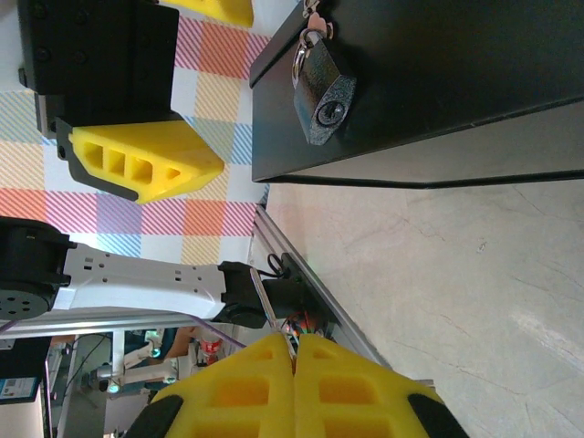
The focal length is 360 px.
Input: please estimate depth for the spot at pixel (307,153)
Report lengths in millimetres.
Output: 176mm
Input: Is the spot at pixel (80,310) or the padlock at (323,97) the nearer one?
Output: The padlock at (323,97)
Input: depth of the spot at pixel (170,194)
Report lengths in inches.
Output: 6.1in
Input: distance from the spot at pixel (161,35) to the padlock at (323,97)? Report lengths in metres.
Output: 0.099m
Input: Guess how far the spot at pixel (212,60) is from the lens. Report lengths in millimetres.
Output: 690mm
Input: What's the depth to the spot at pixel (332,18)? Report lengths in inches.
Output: 6.1in
